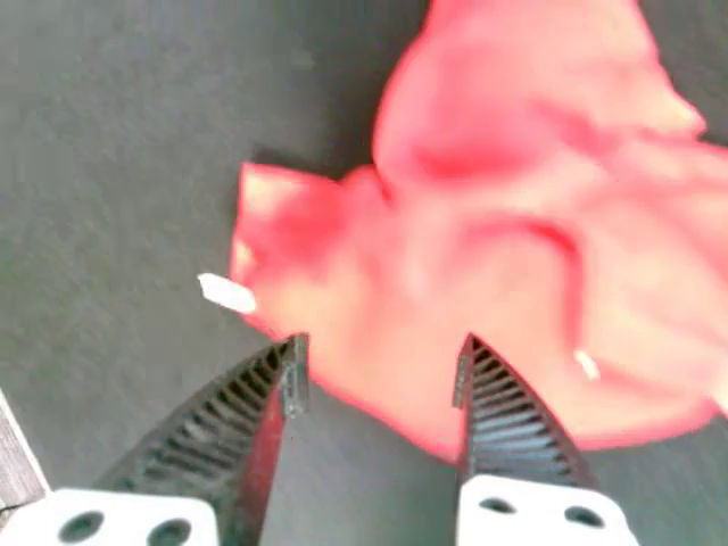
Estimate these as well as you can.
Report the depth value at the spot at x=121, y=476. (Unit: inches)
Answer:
3.1
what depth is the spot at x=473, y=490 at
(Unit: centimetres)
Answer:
7.6
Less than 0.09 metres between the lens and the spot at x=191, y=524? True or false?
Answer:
True.
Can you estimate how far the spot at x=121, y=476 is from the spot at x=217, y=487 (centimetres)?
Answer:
1.5
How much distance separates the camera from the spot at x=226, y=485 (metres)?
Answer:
0.079
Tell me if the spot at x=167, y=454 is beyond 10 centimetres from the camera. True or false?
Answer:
False.
